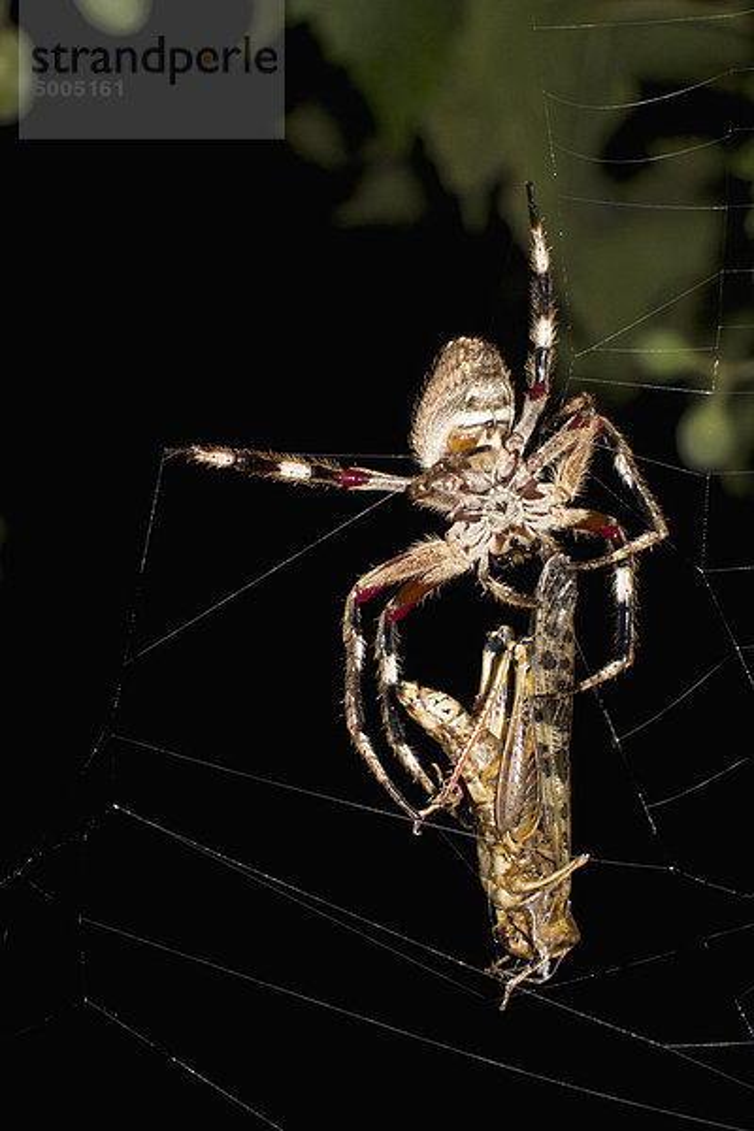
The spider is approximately 51 millimetres in width.
